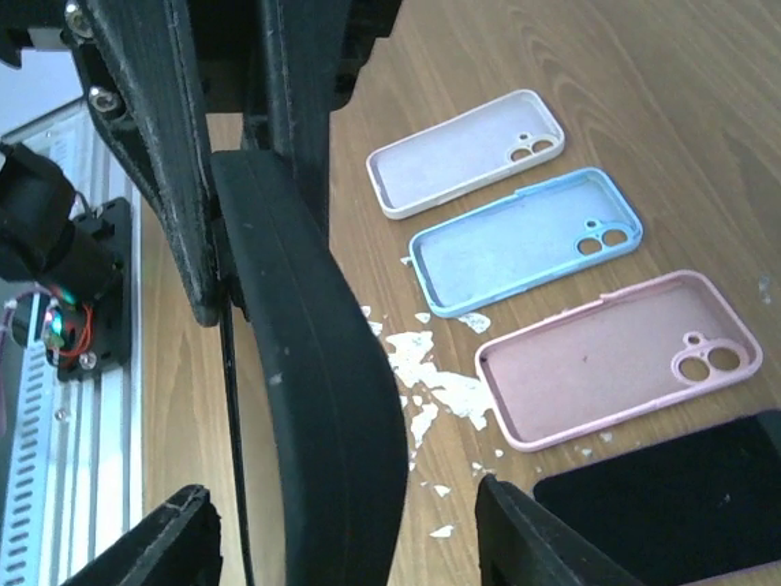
(1) How long is the white case at (509, 135) please?
(1) 0.064 m
(2) 0.099 m
(3) 0.152 m
Solution: 3
(2) How far from the white case at (509, 135) is the phone at (682, 511)?
(1) 0.299 m
(2) 0.643 m
Solution: 1
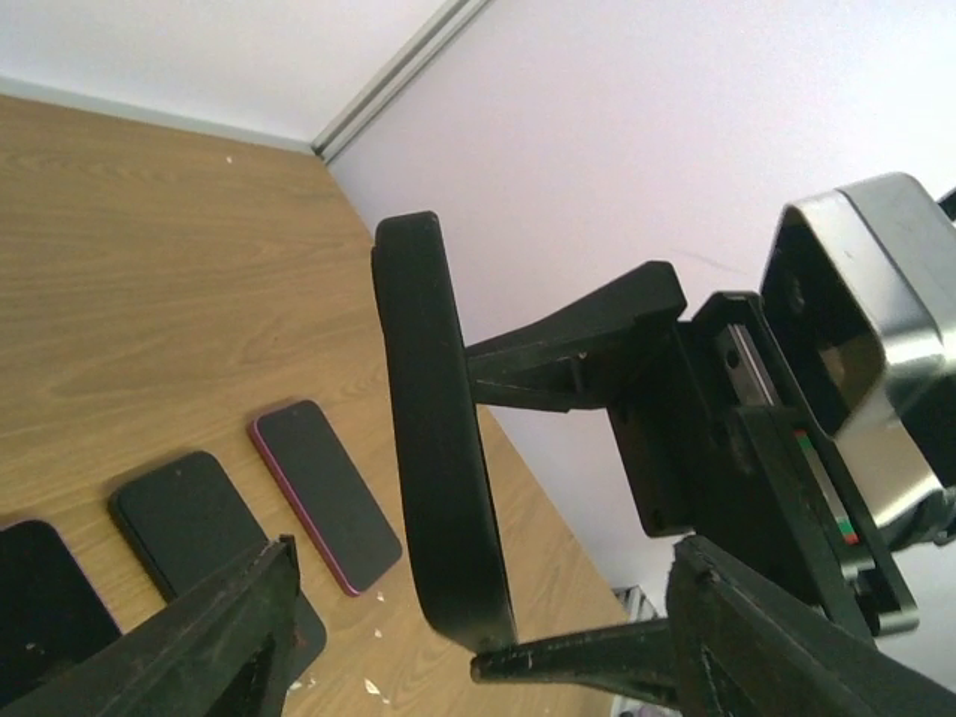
(3) How long is the phone at (296, 441) please?
(1) 0.228 m
(2) 0.144 m
Solution: 2
